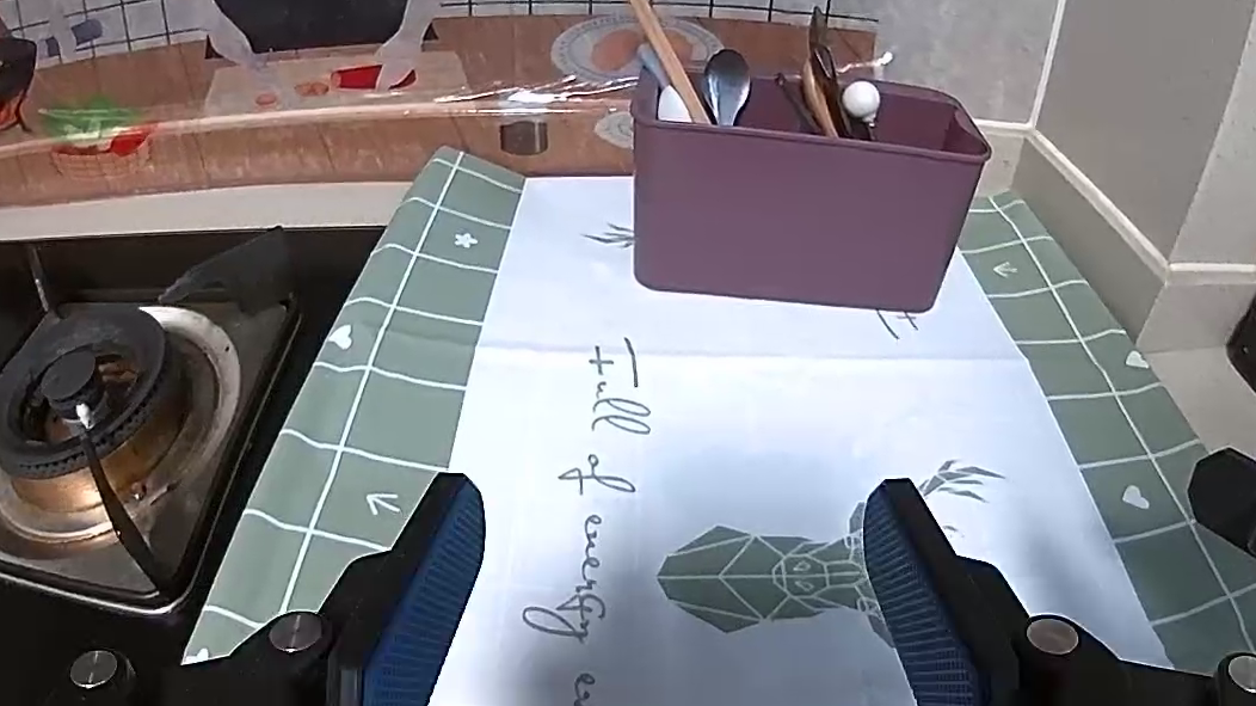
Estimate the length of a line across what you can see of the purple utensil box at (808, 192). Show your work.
True size ≈ 17.8 cm
Endpoints: (635, 183), (969, 201)
Size in pixels = √((969 - 635)² + (201 - 183)²) = 334 px
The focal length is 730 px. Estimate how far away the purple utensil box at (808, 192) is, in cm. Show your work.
Distance from the camera = focal length × true size / size in pixels = 730 × 17.8 / 334 = 38.9 cm
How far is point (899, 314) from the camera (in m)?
0.411
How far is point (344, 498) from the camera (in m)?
0.273
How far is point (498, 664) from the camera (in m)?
0.231
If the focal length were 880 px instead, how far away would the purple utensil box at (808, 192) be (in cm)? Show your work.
Distance from the camera = focal length × true size / size in pixels = 880 × 17.8 / 334 = 46.9 cm
